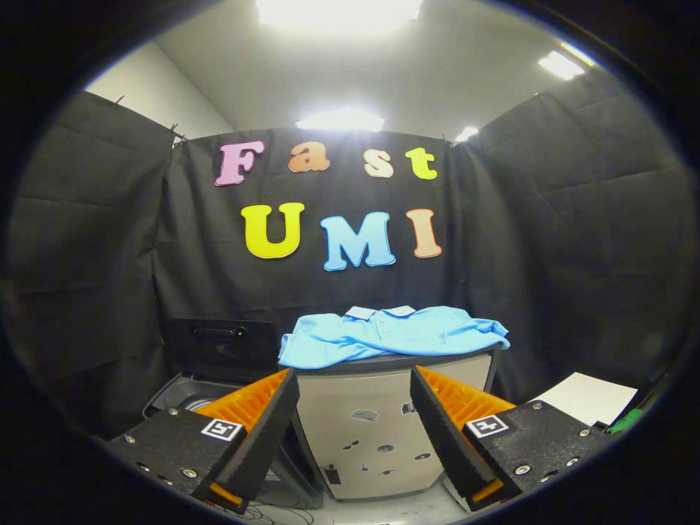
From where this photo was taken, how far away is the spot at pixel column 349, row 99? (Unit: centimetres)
201.4 cm
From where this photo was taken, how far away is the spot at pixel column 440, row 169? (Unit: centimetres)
131.3 cm
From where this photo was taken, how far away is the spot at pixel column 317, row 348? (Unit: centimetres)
36.2 cm
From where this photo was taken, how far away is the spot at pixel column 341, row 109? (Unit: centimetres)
220.3 cm
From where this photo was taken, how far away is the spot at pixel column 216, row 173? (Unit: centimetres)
109.7 cm
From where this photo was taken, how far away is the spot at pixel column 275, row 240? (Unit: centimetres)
115.1 cm
